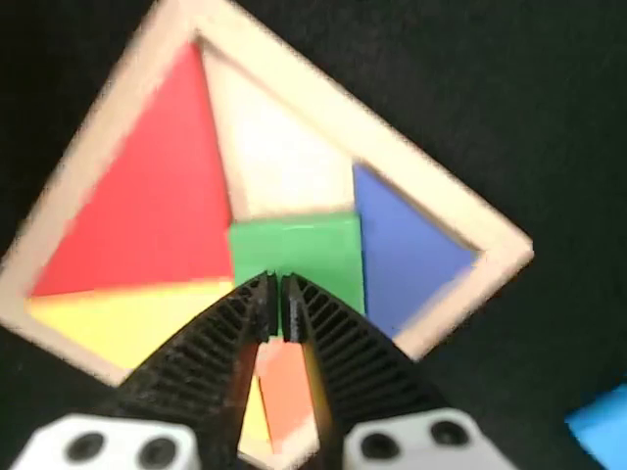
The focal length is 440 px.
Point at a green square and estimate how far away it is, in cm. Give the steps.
Location: (299, 246)
Endpoints: (234, 269), (361, 261)
Size in pixels = sqrt((361 - 234)^2 + (269 - 261)^2) = 127 px
Physical size: about 3.7 cm
Distance from the camera = focal length * physical size / size in pixels = 440 * 3.7 / 127 = 12.8 cm
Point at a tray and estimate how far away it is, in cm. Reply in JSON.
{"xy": [392, 166], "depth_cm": 12.5}
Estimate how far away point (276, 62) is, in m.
0.116
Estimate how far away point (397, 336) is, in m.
0.143
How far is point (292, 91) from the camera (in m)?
0.118
